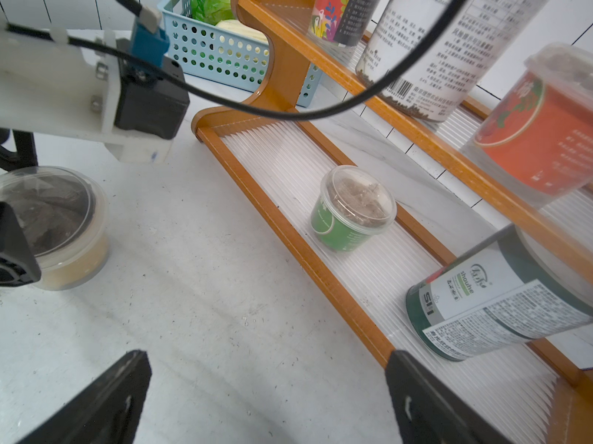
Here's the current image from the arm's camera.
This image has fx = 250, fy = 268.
(1) Does pixel (92, 200) sit beyond the 6.9 cm mark from the camera? (yes/no)
Solution: Yes.
(2) Would the marble table located at (215, 315) be farther from the viewpoint than pixel (380, 308)? (yes/no)
Solution: No.
(3) For pixel (258, 49) and pixel (335, 205), how much farther from the camera is the first?
Solution: 17.0 cm.
(4) Please report the distance between the lens and pixel (395, 318).
Solution: 27.8 cm.
